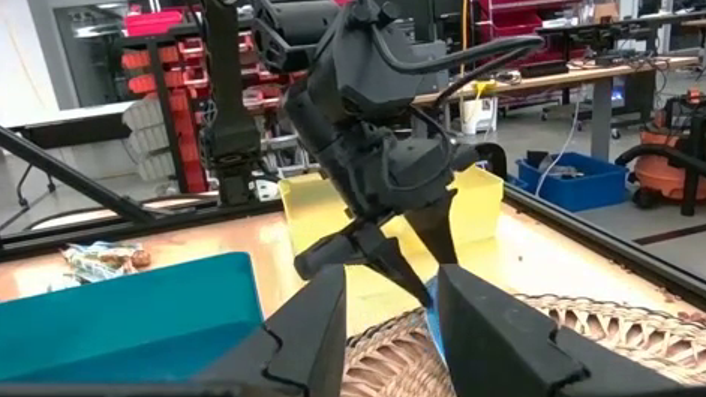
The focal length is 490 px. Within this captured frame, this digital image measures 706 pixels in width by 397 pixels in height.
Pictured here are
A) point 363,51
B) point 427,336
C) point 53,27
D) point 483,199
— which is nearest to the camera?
point 363,51

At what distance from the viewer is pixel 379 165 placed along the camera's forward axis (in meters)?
0.370

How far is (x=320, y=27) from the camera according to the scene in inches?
15.50

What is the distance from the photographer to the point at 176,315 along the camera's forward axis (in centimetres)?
44.9

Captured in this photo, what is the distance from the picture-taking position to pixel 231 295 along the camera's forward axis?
18.04 inches

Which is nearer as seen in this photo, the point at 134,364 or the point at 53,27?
the point at 134,364

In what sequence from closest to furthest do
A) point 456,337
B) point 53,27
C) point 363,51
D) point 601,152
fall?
point 456,337, point 363,51, point 601,152, point 53,27

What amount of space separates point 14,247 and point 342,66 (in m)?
0.647

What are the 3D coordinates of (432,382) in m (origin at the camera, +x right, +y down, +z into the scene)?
(0.058, 0.134, 0.353)

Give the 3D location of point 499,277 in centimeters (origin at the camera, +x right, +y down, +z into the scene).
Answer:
(14.9, 8.1, 49.7)

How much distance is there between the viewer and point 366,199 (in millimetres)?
389

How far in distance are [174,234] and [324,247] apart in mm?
439

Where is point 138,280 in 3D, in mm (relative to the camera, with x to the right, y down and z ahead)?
(-193, 74, 432)

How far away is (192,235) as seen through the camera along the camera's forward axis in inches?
28.49

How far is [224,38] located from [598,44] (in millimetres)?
2928

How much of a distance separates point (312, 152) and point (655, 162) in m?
2.835

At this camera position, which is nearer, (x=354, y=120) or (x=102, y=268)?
(x=354, y=120)

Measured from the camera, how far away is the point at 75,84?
167.90 inches

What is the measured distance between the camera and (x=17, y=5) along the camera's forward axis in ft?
12.990

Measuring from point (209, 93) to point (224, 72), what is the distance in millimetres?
49

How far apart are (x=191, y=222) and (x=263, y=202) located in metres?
0.116

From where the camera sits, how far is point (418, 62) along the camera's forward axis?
334 millimetres

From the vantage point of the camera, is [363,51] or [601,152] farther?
[601,152]
